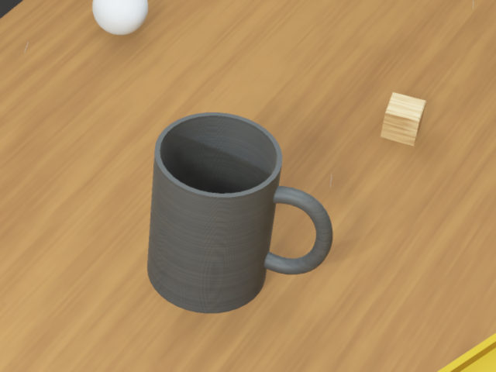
- Could you estimate how far point (270, 193) is from the camera?
(1) 82.8 centimetres
(2) 23.6 centimetres
(3) 155.1 centimetres
(4) 44.2 centimetres
- 1
- Camera distance of the cube at (403, 118)?
(1) 98.9 centimetres
(2) 420.9 centimetres
(3) 204.0 centimetres
(4) 868.5 centimetres
- 1
- Can you see whether the mug at (222, 230) or point (29, 77) is farther from the camera?
(1) point (29, 77)
(2) the mug at (222, 230)
- 1
- In three-dimensional space, how far apart are the mug at (222, 230) and the cube at (403, 118)?
(1) 12.3 centimetres
(2) 37.0 centimetres
(3) 7.1 centimetres
(4) 21.3 centimetres
- 4
- What's the camera depth reading for point (243, 108)?
(1) 194.8 centimetres
(2) 101.5 centimetres
- 2
